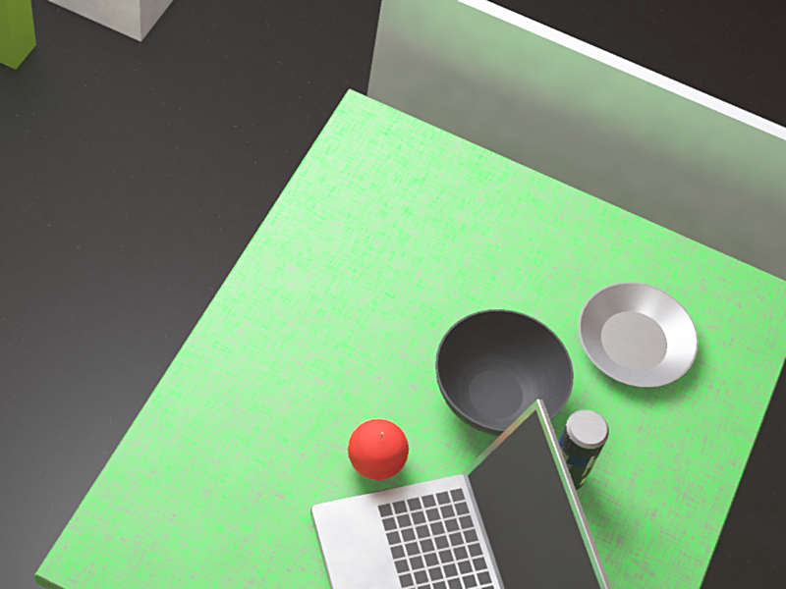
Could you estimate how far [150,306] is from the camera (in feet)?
10.11

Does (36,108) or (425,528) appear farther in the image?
(36,108)

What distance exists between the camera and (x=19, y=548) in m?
2.78

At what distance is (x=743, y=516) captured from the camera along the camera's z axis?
2985 mm

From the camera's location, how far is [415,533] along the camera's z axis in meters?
1.89

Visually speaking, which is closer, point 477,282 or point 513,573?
point 513,573

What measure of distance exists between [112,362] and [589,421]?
4.569 feet

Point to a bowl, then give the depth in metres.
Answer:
(501, 368), 2.037 metres

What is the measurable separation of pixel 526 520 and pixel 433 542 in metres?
0.13

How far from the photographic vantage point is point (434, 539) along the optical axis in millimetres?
1887

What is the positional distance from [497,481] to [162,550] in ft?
1.37

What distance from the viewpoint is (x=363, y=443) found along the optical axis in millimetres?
1887

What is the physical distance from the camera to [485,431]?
75.80 inches

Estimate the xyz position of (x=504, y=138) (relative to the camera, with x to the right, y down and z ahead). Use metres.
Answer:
(0.175, -0.244, 2.389)

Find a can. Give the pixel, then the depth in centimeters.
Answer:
(583, 443), 184.5 centimeters

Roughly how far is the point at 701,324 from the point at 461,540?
0.49 metres

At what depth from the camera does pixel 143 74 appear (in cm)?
339.8

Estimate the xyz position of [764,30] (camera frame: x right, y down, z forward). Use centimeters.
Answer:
(90.1, -63.9, 368.8)
